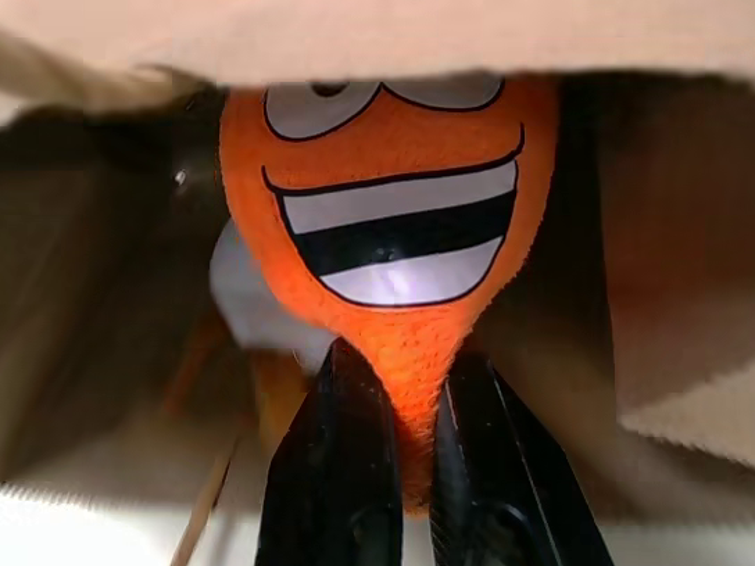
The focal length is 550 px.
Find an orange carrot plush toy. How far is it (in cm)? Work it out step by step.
Location: (387, 199)
Edges: (386, 82), (411, 509)
Span in pixels = sqrt((411 - 386)^2 + (509 - 82)^2) = 428 px
True span ≈ 6.5 cm
Distance from the camera = focal length * true span / span in pixels = 550 * 6.5 / 428 = 8.4 cm
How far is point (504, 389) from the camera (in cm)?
7.8
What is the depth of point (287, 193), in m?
0.085
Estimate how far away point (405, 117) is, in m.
0.079
